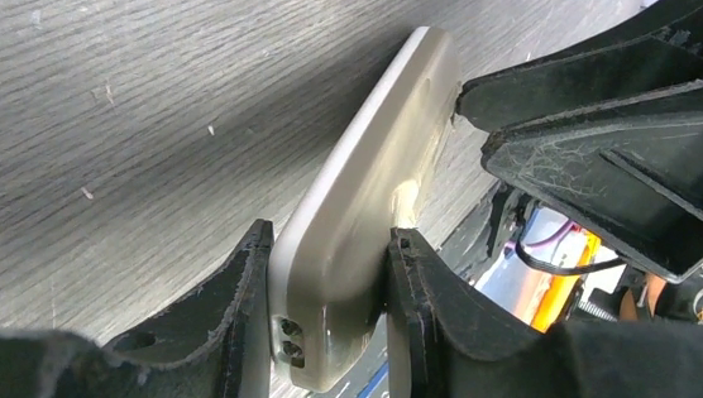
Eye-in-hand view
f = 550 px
### Farther one, point [535, 283] or point [395, 268]?
Point [535, 283].

### Give me the range from the camera to point [161, 22]. Report lengths in centimeters.
About 11.3 cm.

### between point [347, 163] and point [18, 231] which is further from camera
Point [347, 163].

### Under 20 cm from the camera, point [191, 105]?
Yes.

### does point [220, 22] exceed 19 cm in distance from the camera
No.

